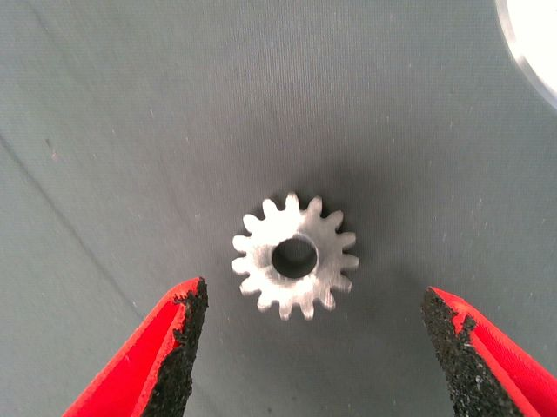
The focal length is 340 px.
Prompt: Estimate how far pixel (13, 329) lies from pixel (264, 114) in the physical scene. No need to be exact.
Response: 14 centimeters.

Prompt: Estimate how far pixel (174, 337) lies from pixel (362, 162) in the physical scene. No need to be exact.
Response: 9 centimeters.

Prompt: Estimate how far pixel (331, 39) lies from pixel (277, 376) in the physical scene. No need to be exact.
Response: 14 centimeters.

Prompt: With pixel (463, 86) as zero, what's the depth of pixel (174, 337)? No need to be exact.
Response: -5 centimeters.

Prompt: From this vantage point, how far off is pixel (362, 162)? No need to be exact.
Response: 13 centimeters.

